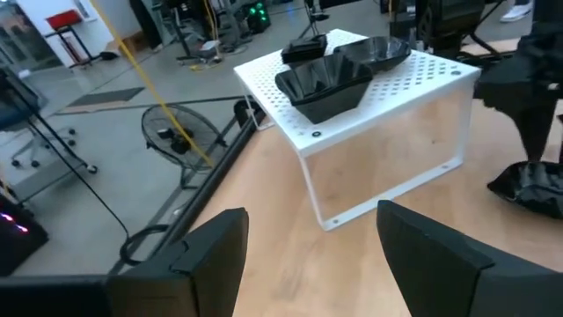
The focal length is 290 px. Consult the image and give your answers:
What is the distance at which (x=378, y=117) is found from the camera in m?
0.289

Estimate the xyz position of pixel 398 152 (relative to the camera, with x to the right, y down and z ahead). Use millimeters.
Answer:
(178, -13, 440)

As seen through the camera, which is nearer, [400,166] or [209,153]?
[400,166]

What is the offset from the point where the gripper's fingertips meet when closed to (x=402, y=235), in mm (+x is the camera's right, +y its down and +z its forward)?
(26, 4, -23)

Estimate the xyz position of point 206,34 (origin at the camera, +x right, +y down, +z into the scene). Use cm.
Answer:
(-117.7, -191.8, 429.6)

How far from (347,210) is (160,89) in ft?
12.860

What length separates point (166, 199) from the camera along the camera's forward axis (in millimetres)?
1920

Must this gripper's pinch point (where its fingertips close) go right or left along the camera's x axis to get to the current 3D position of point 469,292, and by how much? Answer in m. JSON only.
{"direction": "right", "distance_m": 0.030}

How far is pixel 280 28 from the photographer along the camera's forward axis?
4.513 meters

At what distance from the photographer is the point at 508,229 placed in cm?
30.1

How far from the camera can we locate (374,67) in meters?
0.340

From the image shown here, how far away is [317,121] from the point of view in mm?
296

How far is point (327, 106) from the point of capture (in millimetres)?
283

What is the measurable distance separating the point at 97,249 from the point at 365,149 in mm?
1873

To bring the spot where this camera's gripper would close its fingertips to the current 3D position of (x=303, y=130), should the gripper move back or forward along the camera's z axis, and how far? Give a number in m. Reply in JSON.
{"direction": "forward", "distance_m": 0.188}

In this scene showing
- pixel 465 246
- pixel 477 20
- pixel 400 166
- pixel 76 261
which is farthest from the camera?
pixel 76 261

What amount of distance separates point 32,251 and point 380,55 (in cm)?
243.8

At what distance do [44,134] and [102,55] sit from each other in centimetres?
330.7

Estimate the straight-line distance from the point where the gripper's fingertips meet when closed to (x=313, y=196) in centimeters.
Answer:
23.5

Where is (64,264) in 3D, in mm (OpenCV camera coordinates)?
(-1325, 623, 1702)

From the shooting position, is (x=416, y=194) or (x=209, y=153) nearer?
(x=416, y=194)

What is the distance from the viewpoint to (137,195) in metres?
2.064

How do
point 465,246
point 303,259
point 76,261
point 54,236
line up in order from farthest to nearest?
point 54,236 > point 76,261 > point 303,259 > point 465,246

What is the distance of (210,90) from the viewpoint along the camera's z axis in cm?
324.9

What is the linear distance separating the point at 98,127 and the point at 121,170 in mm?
1352

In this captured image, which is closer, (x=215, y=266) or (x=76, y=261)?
(x=215, y=266)

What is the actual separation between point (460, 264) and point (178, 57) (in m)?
5.214
